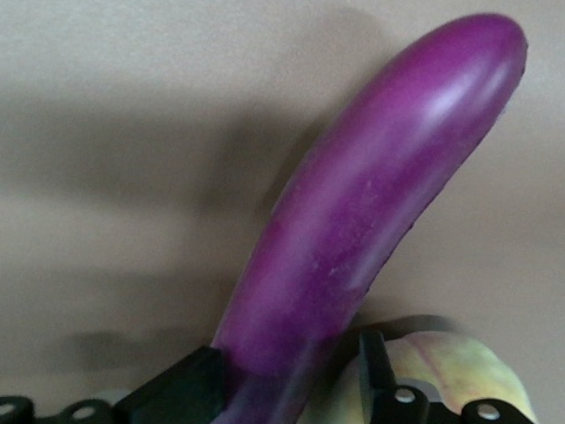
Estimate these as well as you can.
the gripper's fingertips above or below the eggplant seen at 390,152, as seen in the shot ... below
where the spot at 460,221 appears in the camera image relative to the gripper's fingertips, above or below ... above
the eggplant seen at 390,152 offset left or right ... right 2.9 cm
